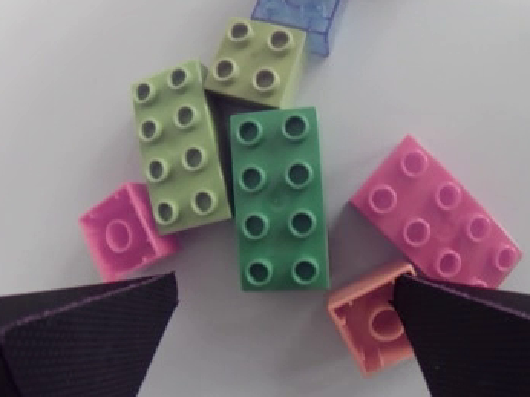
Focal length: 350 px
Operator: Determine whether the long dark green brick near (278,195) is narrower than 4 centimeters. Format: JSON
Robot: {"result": true}
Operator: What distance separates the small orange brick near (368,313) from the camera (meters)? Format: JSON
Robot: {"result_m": 0.114}
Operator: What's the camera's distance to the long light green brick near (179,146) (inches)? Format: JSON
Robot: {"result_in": 4.8}
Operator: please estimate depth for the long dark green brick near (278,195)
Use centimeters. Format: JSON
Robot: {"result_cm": 11.6}
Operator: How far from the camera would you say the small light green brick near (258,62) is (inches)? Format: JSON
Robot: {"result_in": 4.7}
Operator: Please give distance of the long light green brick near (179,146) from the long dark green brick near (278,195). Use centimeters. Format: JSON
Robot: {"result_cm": 4.1}
